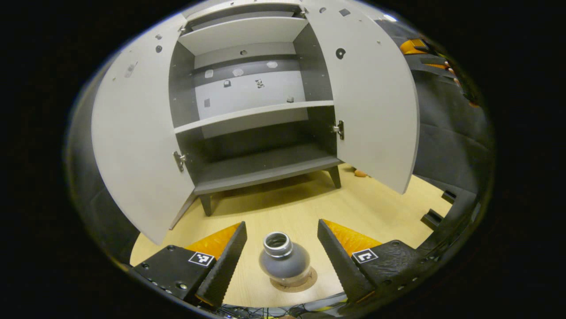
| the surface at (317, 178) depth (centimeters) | 52.3 |
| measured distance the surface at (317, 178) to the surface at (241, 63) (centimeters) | 65.3 |
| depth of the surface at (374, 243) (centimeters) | 7.6 |
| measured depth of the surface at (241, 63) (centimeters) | 46.0 |
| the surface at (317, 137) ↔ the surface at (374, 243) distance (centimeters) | 50.1 |
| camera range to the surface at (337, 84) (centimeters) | 29.9 |
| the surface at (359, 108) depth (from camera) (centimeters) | 26.0 |
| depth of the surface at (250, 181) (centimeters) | 34.5 |
